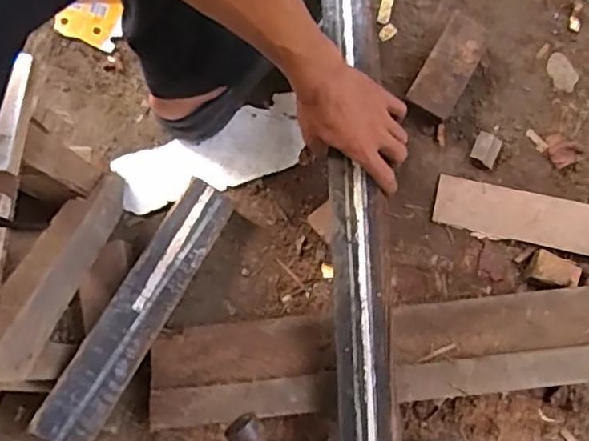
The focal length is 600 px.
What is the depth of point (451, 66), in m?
0.712
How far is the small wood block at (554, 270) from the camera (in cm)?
69.9
